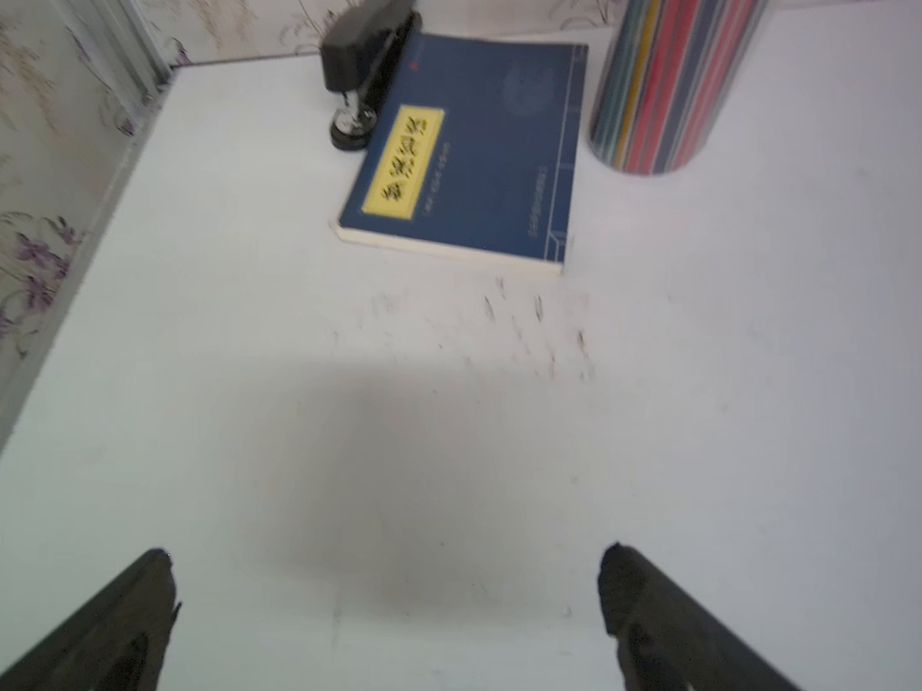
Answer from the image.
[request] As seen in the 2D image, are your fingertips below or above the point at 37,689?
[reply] Above.
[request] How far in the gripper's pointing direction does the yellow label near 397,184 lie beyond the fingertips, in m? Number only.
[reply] 0.209
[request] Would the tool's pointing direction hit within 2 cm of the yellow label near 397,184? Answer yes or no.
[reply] No.
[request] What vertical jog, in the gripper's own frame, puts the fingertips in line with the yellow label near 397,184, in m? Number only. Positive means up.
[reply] 0.041
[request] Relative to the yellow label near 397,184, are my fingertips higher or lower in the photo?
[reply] Lower.
